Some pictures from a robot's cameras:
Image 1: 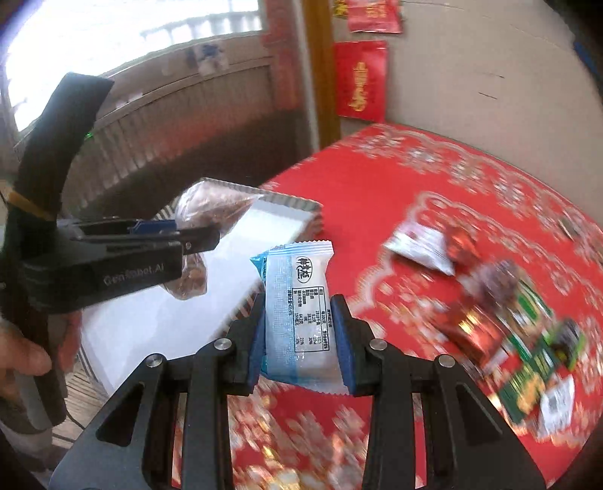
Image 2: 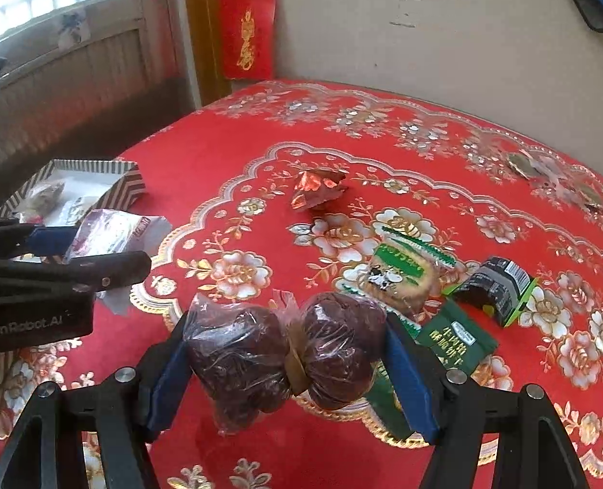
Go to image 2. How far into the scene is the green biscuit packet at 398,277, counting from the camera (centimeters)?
19.1
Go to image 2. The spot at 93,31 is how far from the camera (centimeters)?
36.5
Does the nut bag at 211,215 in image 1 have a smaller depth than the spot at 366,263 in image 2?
yes
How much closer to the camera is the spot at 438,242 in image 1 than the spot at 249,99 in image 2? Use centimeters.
28.5
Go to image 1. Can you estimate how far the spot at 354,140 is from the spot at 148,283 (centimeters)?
50.3
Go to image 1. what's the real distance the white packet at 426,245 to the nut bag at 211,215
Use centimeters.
21.1
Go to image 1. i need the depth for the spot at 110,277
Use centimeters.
6.9
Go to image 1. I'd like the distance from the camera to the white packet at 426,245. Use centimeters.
22.3
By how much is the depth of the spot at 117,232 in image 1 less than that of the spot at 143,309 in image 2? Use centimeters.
6.2
